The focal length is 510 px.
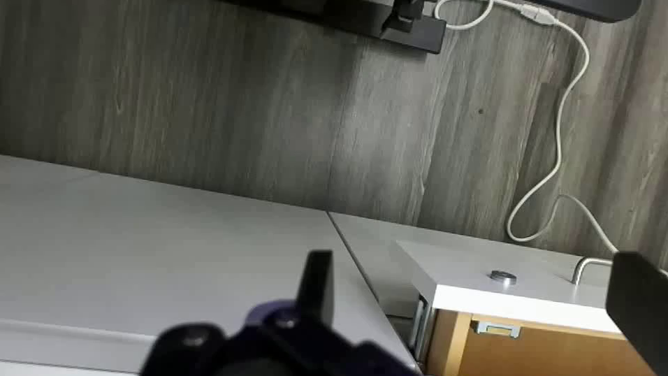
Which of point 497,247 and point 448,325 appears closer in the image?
point 448,325

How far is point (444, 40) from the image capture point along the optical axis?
3.878 ft

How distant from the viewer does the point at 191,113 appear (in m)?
1.145

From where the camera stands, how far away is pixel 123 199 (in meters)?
0.866

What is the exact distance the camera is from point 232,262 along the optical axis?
2.008 feet

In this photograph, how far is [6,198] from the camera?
0.719 metres

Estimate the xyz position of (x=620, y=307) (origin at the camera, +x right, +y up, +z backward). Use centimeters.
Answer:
(8.5, -3.6, -14.6)

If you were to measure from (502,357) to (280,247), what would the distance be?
377 mm

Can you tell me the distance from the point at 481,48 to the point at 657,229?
2.267 feet

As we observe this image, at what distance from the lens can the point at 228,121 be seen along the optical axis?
45.42 inches

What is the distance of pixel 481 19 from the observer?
3.877ft

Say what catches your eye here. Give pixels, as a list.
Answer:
- handle (591, 263)

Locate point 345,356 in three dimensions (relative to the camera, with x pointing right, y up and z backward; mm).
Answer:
(2, -31, -94)

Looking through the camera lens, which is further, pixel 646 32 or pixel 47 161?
pixel 646 32

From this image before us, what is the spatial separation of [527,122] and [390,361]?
124.1 centimetres

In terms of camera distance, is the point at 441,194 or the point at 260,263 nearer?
the point at 260,263

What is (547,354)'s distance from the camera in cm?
43.2

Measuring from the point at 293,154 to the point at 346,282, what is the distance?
24.05 inches
